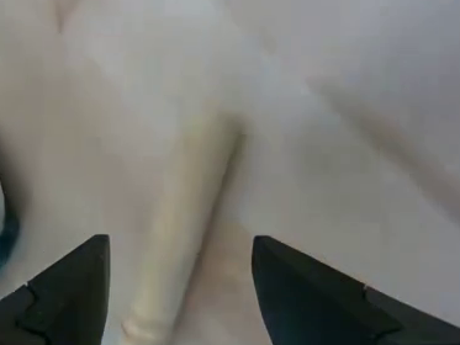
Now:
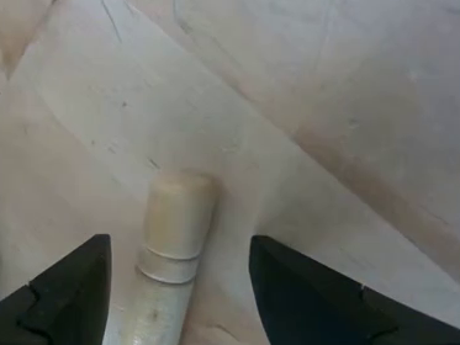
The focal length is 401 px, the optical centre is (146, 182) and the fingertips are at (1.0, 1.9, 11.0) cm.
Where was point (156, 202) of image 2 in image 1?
[181, 143]
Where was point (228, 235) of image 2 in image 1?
[248, 174]
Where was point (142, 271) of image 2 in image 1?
[161, 204]
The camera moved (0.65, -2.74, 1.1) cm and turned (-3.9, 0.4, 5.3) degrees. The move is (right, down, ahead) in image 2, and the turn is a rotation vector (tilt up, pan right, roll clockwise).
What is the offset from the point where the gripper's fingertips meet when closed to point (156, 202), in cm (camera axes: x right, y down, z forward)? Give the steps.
Same point in image 1: (181, 143)
Lens distortion: small
Without the rotation = (181, 143) rotated by (3.9, -0.4, -5.3) degrees = (173, 112)
Parallax in y = 112 - 202 = -90 px
Pixels from centre = 112 - 182 = -70 px
Depth = (focal length · move down - pixels from centre · move ahead) / parallax = (401 · (-2.74) - (-70) · 1.1) / (-90) = (-1098.74 - (-77)) / (-90) = -1021.74 / (-90) = 11.4 cm
Right of the camera = (x - centre x) · depth / focal length = (156 - 146) · 11.4 / 401 = 0.3 cm
Down from the camera = (y - centre y) · depth / focal length = (202 - 182) · 11.4 / 401 = 0.6 cm
Offset = (right, down, depth) - fingertips = (0.3, 0.6, 11.4) - (1.0, 1.9, 11.0) = (-0.7, -1.3, 0.4) cm
Between the fingers? maybe
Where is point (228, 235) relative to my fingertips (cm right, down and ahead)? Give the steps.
Same point in image 1: (248, 174)
Lens distortion: small
Without the rotation = (248, 174) rotated by (3.9, -0.4, -5.3) degrees = (243, 137)
Parallax in y = 137 - 235 = -98 px
Pixels from centre = 137 - 182 = -45 px
Depth = (focal length · move down - pixels from centre · move ahead) / parallax = (401 · (-2.74) - (-45) · 1.1) / (-98) = (-1098.74 - (-49.5)) / (-98) = -1049.24 / (-98) = 10.7 cm
Right of the camera = (x - centre x) · depth / focal length = (228 - 146) · 10.7 / 401 = 2.2 cm
Down from the camera = (y - centre y) · depth / focal length = (235 - 182) · 10.7 / 401 = 1.4 cm
Offset = (right, down, depth) - fingertips = (2.2, 1.4, 10.7) - (1.0, 1.9, 11.0) = (1.2, -0.5, -0.3) cm
Between the fingers? yes
